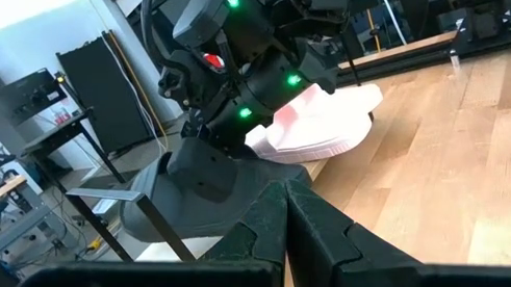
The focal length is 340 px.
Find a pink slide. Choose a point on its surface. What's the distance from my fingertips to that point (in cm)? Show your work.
Where the fingertips would meet: pixel (276, 200), depth ~ 11.0 cm
Pink slide: pixel (321, 126), depth ~ 50.1 cm
Ahead = object depth - fingertip depth = 50.1 - 11.0 = 39.1 cm
Right of the fingertips ~ 10.3 cm
Down from the fingertips ~ -4.1 cm
Distance = sqrt(ahead**2 + right**2 + down**2) = sqrt(39.1**2 + 10.3**2 + (-4.1)**2) = 40.6 cm
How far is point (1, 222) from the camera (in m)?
2.967
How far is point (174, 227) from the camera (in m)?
0.319
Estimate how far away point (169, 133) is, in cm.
494.0
